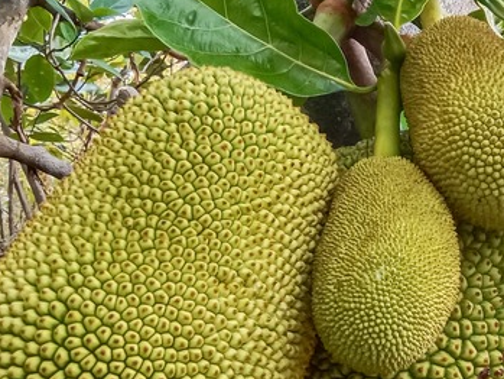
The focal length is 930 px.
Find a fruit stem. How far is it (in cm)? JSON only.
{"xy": [389, 97], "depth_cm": 94.0}
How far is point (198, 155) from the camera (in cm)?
81.5
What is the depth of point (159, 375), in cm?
72.7
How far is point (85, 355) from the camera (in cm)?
72.1
